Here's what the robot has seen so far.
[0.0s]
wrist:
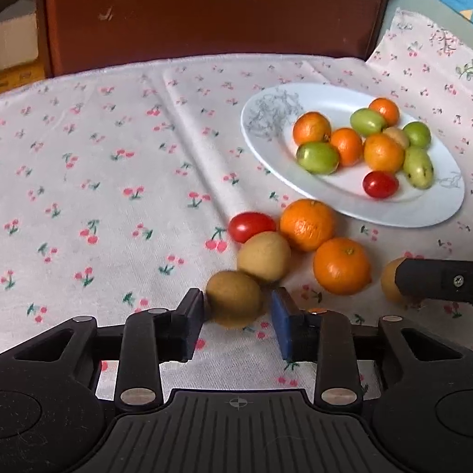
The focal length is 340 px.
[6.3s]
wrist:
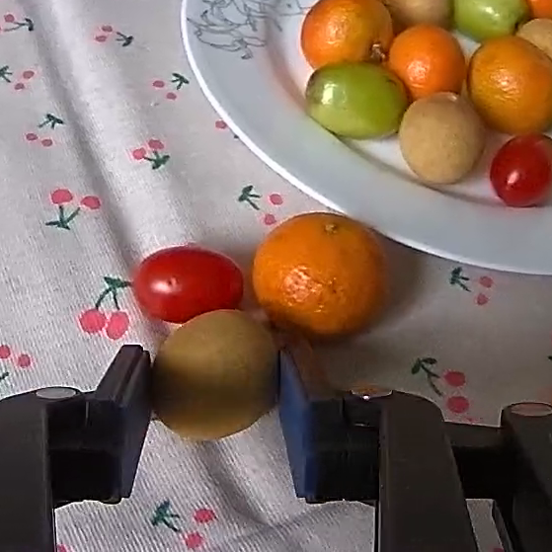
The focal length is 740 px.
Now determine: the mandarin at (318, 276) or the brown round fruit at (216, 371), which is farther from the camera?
mandarin

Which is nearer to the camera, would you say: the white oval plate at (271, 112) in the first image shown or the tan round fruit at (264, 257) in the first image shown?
tan round fruit

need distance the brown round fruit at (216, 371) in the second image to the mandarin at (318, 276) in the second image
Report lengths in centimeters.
4.1

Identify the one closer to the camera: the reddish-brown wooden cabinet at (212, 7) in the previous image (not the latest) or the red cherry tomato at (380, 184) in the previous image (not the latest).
red cherry tomato

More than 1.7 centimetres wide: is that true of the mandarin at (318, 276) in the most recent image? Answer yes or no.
yes

